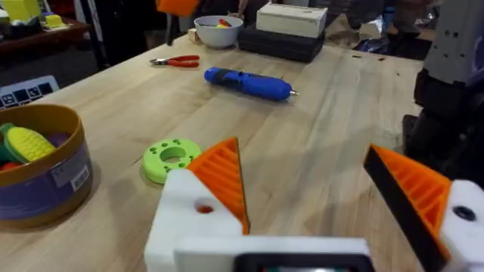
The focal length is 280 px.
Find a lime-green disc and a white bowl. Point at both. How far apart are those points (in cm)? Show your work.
Lime-green disc: at (170, 154), depth: about 42.9 cm
White bowl: at (219, 38), depth: about 82.7 cm
Offset in the image plane: about 33.1 cm
Depth offset = 82.7 - 42.9 = 39.8 cm
Total distance = sqrt(offset in the image plane^2 + depth offset^2) = sqrt(33.1^2 + 39.8^2) = 51.8 cm
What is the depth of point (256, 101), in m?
0.595
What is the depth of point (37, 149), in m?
0.314
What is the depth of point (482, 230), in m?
0.129
